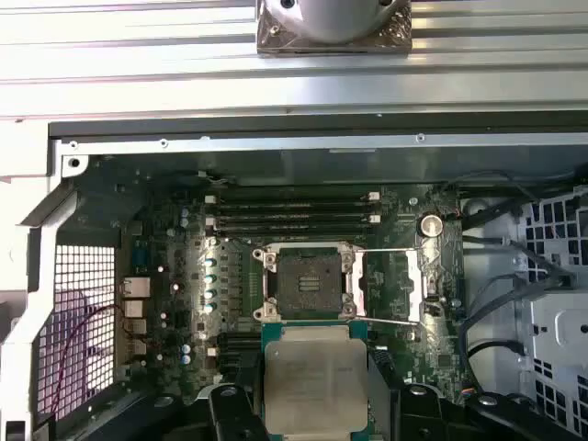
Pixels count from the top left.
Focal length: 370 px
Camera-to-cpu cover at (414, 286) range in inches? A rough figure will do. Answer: Around 13 inches.
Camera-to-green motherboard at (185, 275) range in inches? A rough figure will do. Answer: Around 13 inches.
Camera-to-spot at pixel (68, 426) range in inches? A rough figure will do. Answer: Around 9 inches.
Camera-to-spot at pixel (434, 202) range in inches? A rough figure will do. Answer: Around 13 inches.
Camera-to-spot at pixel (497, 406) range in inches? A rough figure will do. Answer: Around 4 inches.
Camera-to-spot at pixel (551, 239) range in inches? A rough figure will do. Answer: Around 12 inches.
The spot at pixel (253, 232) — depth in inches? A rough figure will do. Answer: Around 13 inches.
